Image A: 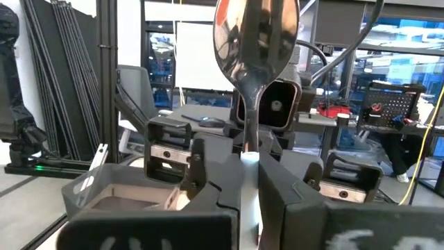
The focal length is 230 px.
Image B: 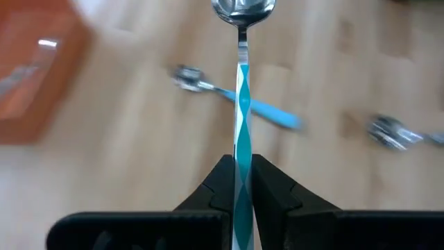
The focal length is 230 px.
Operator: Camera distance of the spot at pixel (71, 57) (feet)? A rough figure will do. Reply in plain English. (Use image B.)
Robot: Somewhere near 1 foot.
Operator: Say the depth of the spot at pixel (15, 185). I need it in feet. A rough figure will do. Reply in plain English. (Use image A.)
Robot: 2 feet or so.
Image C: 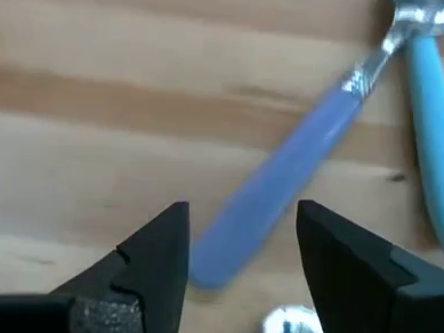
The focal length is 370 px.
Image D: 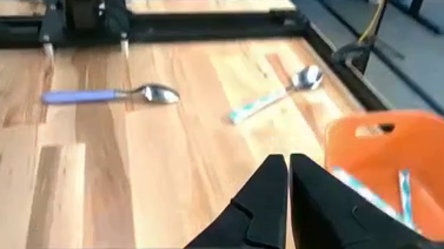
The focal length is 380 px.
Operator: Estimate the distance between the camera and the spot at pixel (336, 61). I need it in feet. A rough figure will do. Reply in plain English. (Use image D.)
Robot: 2 feet, roughly.
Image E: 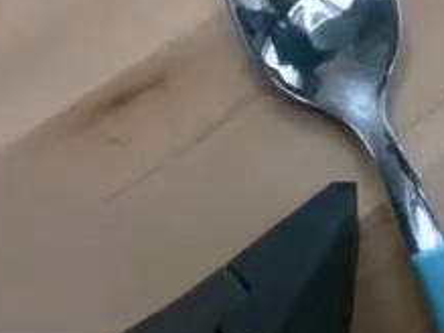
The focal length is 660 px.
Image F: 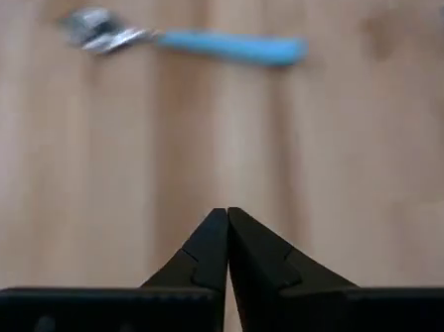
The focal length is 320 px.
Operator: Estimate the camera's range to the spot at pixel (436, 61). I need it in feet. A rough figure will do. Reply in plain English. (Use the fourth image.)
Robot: The depth is 8 feet.
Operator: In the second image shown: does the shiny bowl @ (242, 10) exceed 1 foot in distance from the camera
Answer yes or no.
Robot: No
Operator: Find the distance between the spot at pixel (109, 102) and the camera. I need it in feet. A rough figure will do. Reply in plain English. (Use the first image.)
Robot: Around 2 feet.
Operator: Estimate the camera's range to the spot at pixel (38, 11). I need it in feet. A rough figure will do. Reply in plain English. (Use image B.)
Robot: About 1 foot.
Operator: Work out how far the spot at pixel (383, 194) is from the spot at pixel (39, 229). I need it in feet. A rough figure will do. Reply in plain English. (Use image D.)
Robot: Estimated: 1 foot.
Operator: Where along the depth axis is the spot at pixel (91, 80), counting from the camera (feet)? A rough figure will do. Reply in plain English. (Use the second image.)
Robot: 1 foot from the camera.
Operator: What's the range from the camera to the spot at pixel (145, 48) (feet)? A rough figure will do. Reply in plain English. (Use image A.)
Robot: The spot at pixel (145, 48) sits about 11 feet away.
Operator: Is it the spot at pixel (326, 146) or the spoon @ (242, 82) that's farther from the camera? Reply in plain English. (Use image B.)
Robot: The spot at pixel (326, 146) is the more distant one.
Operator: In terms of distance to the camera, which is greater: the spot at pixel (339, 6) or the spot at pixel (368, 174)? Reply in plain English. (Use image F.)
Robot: The spot at pixel (339, 6).
